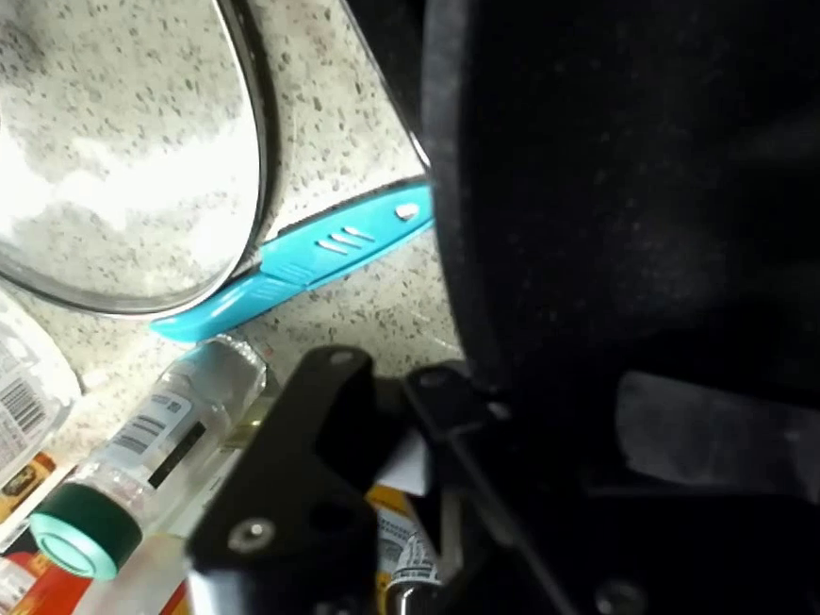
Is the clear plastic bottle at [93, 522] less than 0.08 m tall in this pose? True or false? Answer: False.
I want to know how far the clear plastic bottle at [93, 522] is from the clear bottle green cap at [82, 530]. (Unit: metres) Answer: Roughly 0.005 m in a straight line.
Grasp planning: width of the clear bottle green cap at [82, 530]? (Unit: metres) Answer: Roughly 0.038 m.
